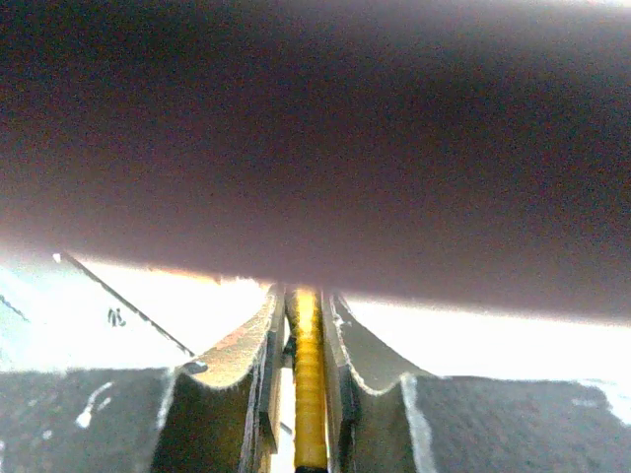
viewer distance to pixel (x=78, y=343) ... 29.6 centimetres.
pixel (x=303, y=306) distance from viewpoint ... 12.6 centimetres.
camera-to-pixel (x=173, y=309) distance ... 28.4 centimetres.
